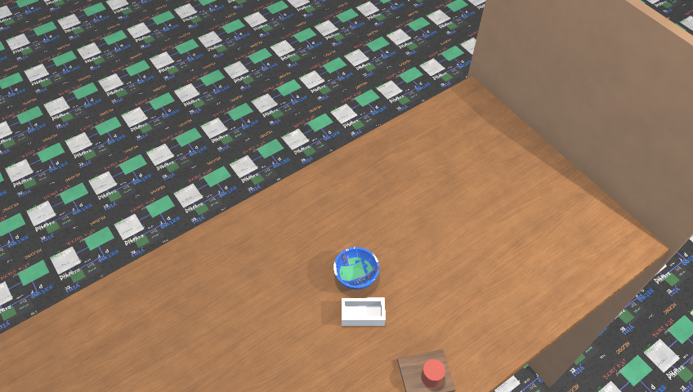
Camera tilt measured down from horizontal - 56 degrees
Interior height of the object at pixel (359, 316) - 0.02m
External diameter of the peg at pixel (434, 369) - 0.04m
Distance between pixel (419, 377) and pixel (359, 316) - 0.15m
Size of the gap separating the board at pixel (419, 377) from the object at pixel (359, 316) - 0.07m
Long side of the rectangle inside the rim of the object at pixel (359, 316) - 0.07m
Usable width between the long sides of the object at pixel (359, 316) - 0.03m
